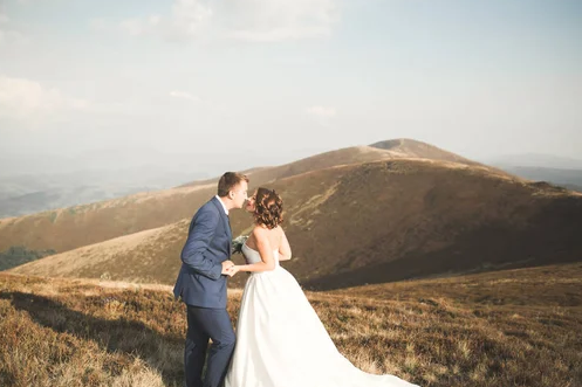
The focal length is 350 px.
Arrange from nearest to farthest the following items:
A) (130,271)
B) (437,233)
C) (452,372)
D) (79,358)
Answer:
(79,358) → (452,372) → (437,233) → (130,271)

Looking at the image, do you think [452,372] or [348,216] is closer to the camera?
[452,372]

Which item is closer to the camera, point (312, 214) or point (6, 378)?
point (6, 378)

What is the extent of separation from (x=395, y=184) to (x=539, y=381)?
7208 cm

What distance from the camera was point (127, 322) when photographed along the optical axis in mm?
7624

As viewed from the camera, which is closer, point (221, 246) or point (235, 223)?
point (221, 246)

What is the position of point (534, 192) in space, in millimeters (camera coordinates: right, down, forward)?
(39041, -34, 57487)

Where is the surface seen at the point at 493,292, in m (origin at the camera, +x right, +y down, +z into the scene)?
(13.54, 6.73, 23.55)

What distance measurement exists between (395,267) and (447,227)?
41.1 feet

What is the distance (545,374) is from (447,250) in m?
49.6

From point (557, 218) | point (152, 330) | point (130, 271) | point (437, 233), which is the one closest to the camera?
point (152, 330)

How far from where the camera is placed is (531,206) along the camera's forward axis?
53864 millimetres

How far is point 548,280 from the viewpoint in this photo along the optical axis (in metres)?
26.2

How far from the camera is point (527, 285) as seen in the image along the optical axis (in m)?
25.0

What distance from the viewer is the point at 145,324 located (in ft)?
25.1

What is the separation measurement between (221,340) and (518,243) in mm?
52873

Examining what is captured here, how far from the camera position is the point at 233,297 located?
13000 millimetres

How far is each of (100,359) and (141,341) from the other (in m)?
1.24

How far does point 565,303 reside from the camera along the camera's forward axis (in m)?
20.2

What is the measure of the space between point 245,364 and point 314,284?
5061cm

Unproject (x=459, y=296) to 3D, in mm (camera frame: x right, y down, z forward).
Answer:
(11338, 7005, 23610)

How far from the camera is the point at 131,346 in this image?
6.05 meters

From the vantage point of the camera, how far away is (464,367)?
21.1ft
